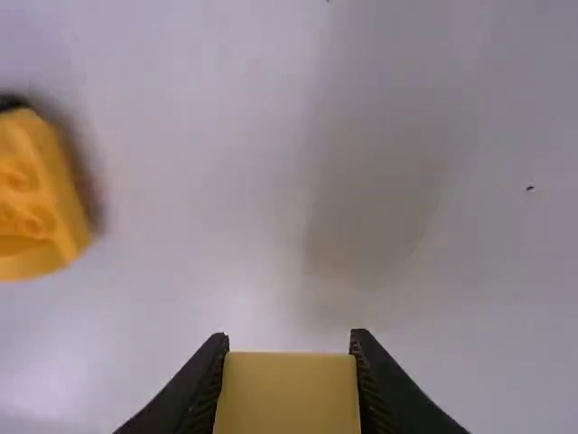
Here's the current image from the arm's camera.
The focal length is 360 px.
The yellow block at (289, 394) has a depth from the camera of 8.3 cm.
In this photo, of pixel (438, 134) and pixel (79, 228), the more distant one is pixel (79, 228).
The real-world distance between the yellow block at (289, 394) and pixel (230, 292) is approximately 7.3 cm.
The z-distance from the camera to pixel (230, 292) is 15.1 cm.
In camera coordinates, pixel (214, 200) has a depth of 13.0 cm.
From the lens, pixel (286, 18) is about 9.7 cm away.
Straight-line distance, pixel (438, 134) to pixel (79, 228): 12.4 cm.
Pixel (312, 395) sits 8.3 cm from the camera.
